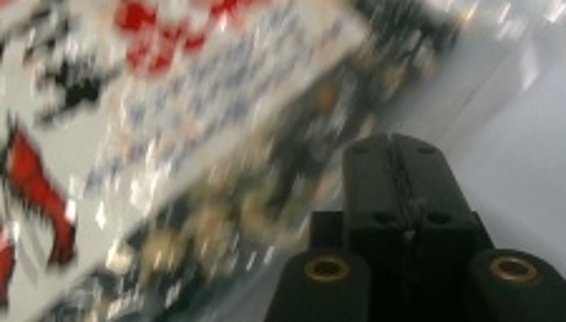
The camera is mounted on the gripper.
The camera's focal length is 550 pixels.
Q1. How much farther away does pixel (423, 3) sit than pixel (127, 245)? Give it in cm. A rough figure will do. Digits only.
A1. 2

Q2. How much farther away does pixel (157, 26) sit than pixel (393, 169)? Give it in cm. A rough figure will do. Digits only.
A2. 8

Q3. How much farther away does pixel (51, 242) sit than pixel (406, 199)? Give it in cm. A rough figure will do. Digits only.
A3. 6

